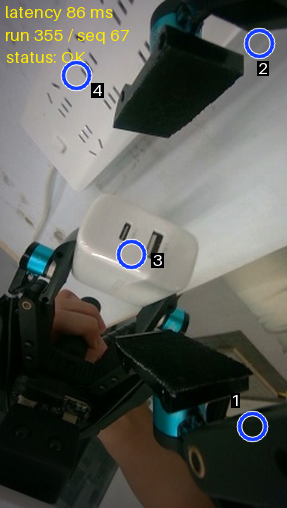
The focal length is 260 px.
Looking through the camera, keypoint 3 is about 10.3 cm away.
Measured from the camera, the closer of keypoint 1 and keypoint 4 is keypoint 1.
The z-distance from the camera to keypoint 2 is 15.0 cm.
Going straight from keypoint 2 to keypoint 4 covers 12.2 cm.
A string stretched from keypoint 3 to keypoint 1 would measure 6.8 cm.
